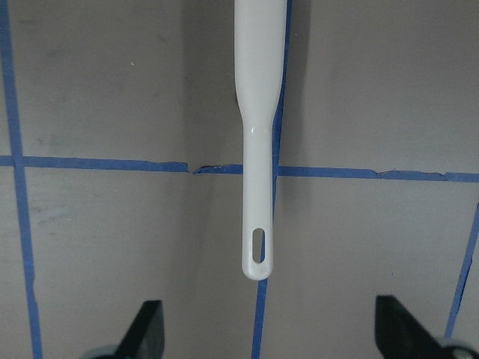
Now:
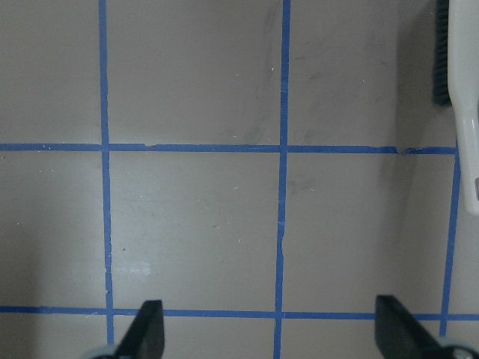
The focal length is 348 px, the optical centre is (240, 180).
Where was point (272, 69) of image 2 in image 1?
out of view
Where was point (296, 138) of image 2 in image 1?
[35, 147]
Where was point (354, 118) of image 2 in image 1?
[122, 120]
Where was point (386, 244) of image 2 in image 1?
[178, 288]
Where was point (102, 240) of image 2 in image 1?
out of view
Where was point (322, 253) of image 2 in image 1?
[91, 299]
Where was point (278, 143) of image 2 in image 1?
[8, 152]
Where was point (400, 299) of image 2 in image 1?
[198, 350]
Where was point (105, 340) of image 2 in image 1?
out of view
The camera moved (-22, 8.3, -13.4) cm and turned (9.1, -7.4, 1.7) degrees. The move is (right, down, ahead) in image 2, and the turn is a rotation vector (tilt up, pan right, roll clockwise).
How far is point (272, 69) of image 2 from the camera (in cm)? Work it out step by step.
Match in image 1: out of view, so can't triangulate
Depth by eye ≈ 46.2 cm
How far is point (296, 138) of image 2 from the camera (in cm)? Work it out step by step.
Match in image 1: (35, 147)
Lens distortion: small
Without the rotation = (35, 147) rotated by (-9.1, 7.4, -1.7) degrees = (92, 208)
Disparity in x = 92 - 296 = -204 px
Pixels from centre = 92 - 240 = -148 px
Depth = (focal length * move right - pixels from centre * move ahead) / disparity = (348 * (-22) - (-148) * (-13.4)) / (-204) = (-7656 - 1983.2) / (-204) = -9639.2 / (-204) = 47.3 cm
